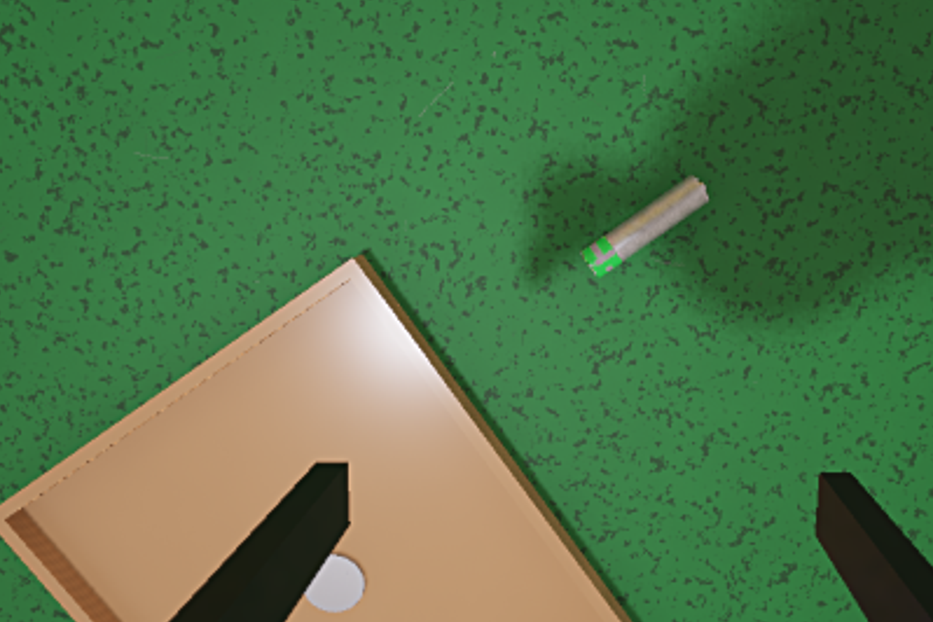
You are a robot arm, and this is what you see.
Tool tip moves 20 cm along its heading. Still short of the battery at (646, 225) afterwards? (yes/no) no
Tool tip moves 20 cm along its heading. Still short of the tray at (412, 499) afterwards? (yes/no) no
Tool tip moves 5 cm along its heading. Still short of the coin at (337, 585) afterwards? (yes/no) yes
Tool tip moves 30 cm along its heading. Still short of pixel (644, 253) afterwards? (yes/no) no
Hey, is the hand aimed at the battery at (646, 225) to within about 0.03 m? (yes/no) no
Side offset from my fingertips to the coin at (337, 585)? 3.4 in to the left
